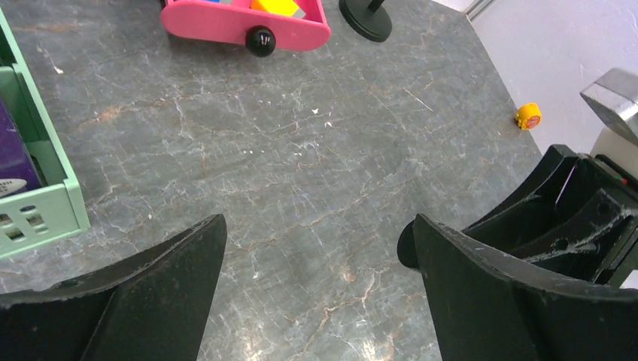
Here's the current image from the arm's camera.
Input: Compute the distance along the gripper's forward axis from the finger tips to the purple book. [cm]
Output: 3.1
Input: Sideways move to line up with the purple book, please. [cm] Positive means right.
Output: -15.8
